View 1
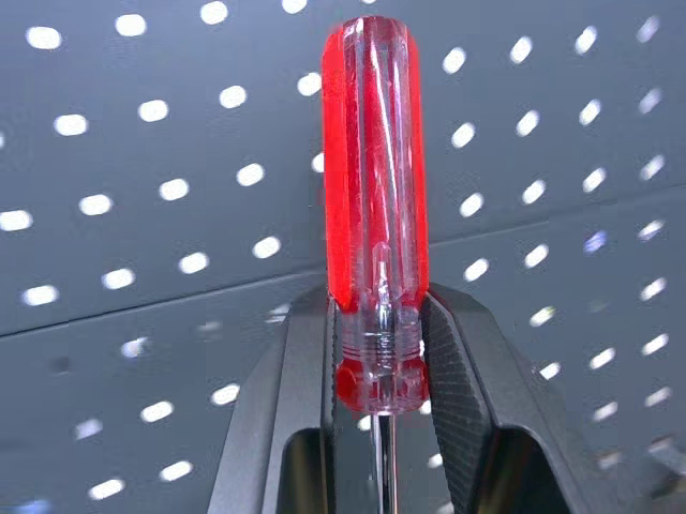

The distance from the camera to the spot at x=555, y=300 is 0.15 metres.
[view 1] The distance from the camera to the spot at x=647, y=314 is 0.16 metres.
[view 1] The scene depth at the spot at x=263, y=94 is 0.13 metres.
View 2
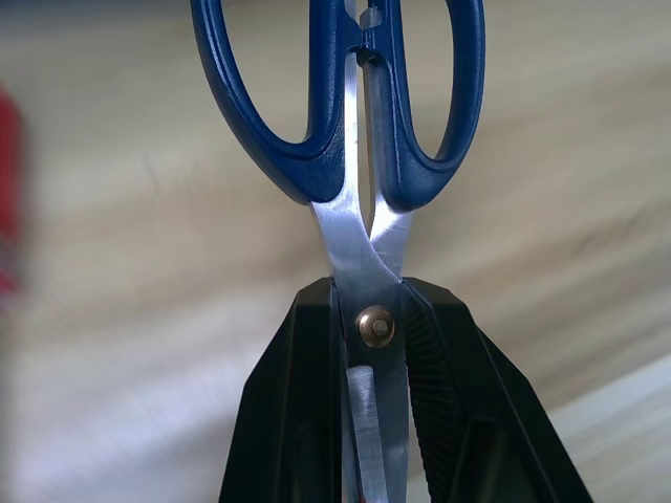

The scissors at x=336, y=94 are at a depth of 0.09 metres.
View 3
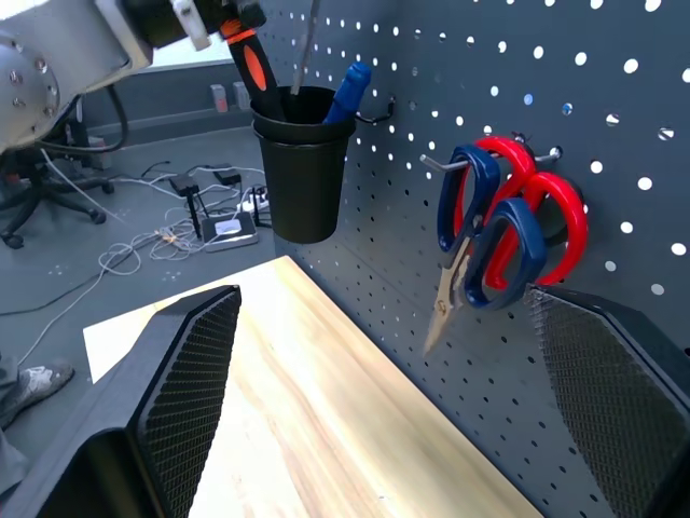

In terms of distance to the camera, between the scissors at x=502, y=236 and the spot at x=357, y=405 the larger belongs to the spot at x=357, y=405.
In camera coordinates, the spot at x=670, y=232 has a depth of 0.19 metres.
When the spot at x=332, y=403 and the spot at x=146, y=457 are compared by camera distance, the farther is the spot at x=332, y=403.
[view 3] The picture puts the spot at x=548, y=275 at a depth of 0.23 metres.
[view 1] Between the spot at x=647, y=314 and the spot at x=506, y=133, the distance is 0.09 metres.
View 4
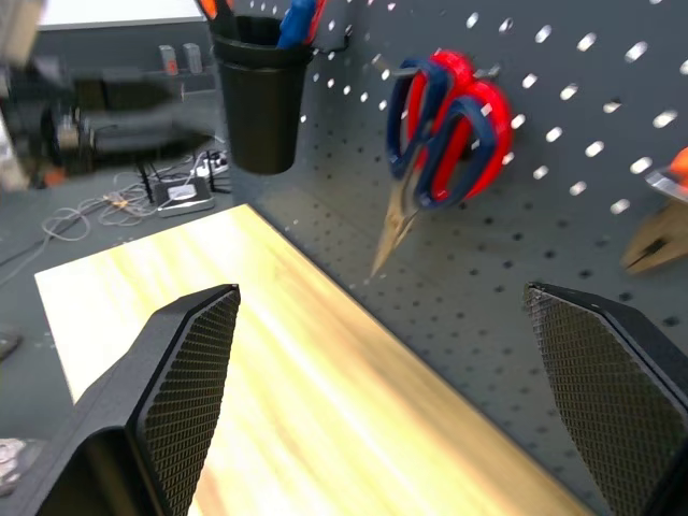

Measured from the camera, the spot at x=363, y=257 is 0.44 metres away.
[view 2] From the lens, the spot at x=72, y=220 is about 0.16 metres away.
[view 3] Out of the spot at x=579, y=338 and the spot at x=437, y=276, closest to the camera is the spot at x=579, y=338.
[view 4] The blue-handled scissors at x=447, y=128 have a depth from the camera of 0.24 metres.
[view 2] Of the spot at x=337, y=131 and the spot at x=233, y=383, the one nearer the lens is the spot at x=337, y=131.
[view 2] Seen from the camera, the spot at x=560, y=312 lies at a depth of 0.17 metres.
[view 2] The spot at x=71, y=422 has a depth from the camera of 0.13 metres.
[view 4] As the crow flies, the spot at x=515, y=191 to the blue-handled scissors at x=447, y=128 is 0.06 metres.
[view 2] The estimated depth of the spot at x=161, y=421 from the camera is 0.14 metres.
